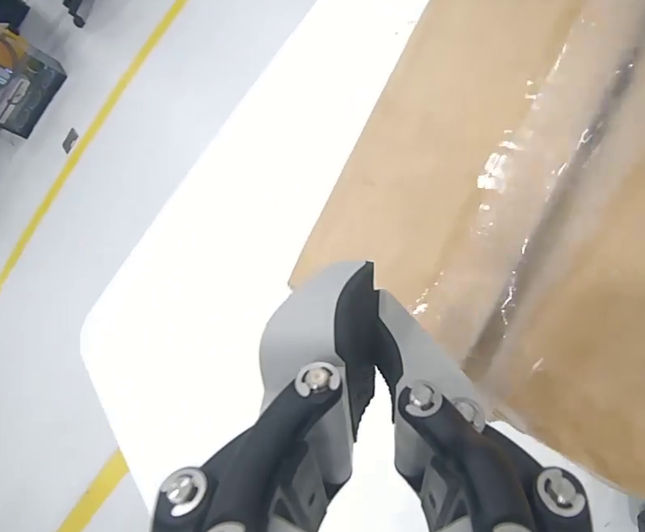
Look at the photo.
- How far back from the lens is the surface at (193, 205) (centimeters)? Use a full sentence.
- Looking through the camera, the surface at (193, 205) is about 55.9 cm away.
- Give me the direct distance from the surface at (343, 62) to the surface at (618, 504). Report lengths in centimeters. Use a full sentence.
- The vector from the surface at (343, 62) to the surface at (618, 504) has a length of 92.3 cm.
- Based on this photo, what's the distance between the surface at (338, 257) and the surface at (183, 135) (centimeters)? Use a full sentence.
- The distance separating the surface at (338, 257) and the surface at (183, 135) is roughly 169.5 cm.
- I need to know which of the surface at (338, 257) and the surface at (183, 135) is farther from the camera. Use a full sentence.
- Between the surface at (338, 257) and the surface at (183, 135), the object deeper in the scene is the surface at (183, 135).
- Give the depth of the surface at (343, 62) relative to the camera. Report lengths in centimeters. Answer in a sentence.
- The distance between the camera and the surface at (343, 62) comes out to 48.1 cm.
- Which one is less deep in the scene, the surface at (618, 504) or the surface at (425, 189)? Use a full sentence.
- From the camera's viewpoint, the closer of the surface at (618, 504) and the surface at (425, 189) is the surface at (425, 189).
